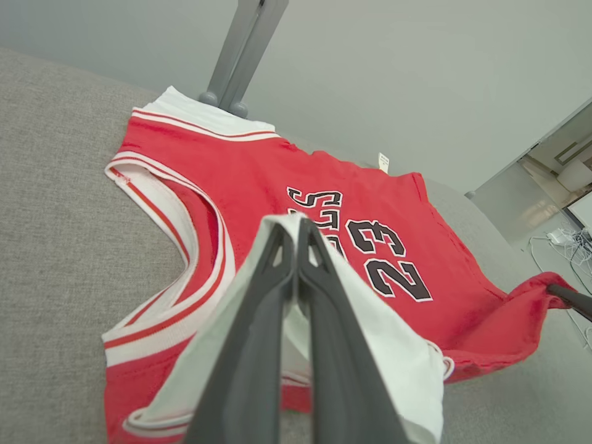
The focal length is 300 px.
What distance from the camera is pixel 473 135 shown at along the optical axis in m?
0.908

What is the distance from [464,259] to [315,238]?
1.247 ft

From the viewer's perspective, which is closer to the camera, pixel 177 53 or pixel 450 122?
pixel 177 53

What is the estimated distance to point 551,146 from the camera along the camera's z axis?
363.9 centimetres

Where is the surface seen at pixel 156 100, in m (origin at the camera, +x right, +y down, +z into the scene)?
(-0.143, -0.125, 0.299)

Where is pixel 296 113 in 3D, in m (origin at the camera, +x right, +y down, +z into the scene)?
(0.003, -0.257, 0.700)

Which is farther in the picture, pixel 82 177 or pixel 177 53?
pixel 177 53

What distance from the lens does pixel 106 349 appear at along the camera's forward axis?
0.145 m

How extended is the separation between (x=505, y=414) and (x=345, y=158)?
34.2 centimetres

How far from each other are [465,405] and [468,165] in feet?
3.111

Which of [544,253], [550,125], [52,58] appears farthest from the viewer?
[544,253]

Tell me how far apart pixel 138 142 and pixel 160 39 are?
39.7 cm

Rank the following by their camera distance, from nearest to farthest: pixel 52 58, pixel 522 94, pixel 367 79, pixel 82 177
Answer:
pixel 82 177 → pixel 52 58 → pixel 367 79 → pixel 522 94

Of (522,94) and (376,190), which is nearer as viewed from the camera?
(376,190)

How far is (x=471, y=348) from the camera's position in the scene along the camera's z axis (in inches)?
10.63

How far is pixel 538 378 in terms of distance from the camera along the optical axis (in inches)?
13.51

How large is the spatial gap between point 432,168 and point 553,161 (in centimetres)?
395.6

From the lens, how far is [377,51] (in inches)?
24.75

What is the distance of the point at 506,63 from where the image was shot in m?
0.733

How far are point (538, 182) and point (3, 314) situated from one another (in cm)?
461.2

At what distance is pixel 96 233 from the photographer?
176 millimetres

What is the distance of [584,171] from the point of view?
3532mm

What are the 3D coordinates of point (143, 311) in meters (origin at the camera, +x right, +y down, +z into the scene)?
(-0.084, 0.049, 0.163)
